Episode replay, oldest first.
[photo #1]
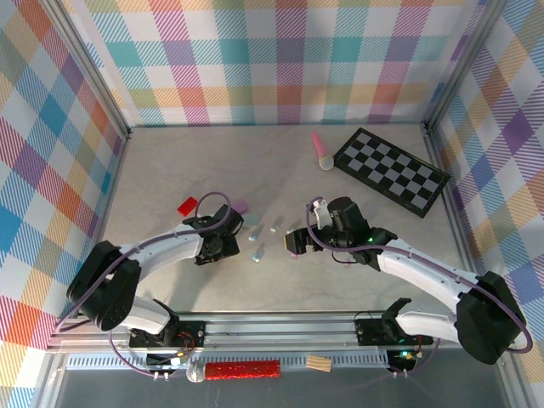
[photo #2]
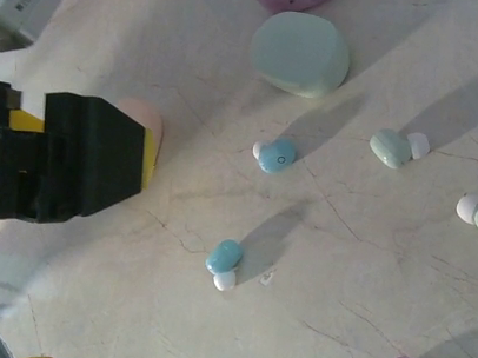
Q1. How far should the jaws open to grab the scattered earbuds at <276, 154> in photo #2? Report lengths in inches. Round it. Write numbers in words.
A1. one inch

